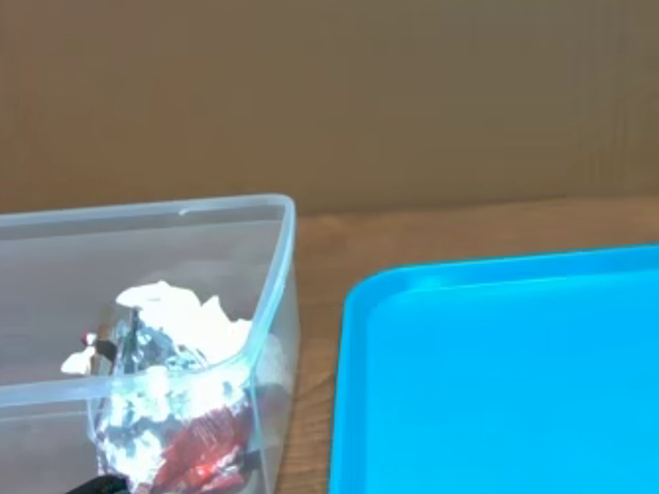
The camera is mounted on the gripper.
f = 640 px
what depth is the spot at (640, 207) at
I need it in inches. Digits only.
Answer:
22.1
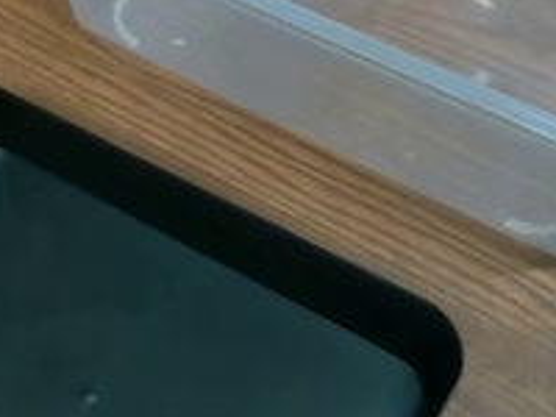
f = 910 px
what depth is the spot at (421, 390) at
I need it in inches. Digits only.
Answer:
15.1
